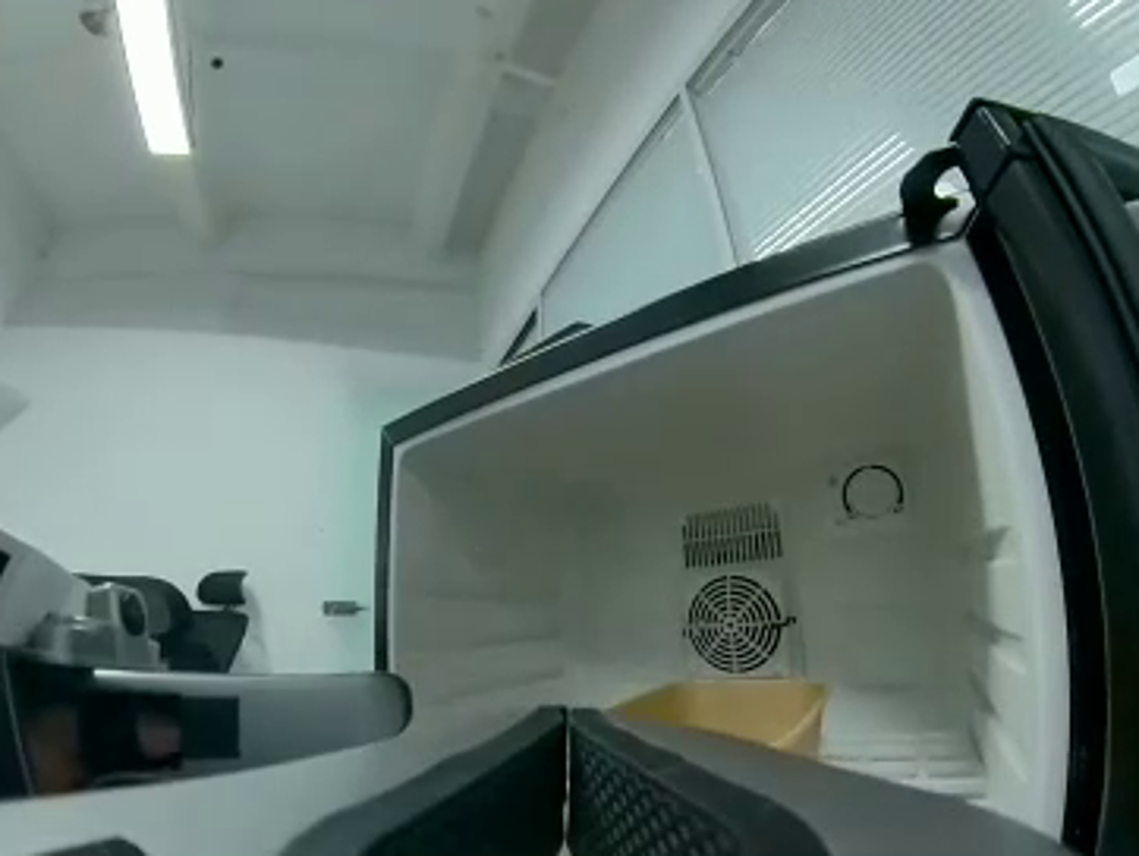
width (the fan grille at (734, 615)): 81 mm.
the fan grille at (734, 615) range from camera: 377 mm.
